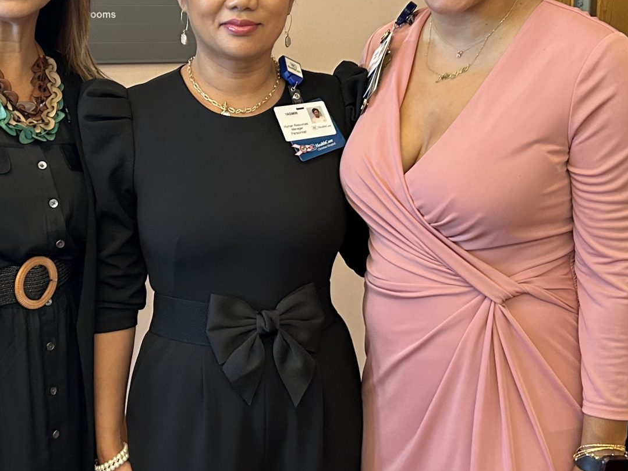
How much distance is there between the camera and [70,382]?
174 cm

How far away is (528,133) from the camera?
4.97 feet

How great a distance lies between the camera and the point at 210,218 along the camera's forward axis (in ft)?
5.26

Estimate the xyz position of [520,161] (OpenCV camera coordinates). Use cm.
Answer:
(30, -11, 152)

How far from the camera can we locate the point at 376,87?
175cm

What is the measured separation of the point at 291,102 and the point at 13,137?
466mm

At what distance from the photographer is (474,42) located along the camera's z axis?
1652 millimetres

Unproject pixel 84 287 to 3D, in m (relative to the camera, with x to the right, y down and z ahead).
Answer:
(-0.38, 0.09, 1.70)

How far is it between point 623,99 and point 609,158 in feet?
0.28

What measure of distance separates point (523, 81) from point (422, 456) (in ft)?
2.02

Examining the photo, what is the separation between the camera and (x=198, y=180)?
162 cm

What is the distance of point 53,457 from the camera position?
1.73 meters

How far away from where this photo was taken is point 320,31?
3522 mm

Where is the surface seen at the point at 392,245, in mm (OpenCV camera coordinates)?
(125, 16, 1665)

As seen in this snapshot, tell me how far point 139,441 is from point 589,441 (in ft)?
2.33

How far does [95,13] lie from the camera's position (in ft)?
10.5

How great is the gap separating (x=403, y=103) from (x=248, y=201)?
0.31 meters

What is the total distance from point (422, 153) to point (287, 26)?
6.62ft
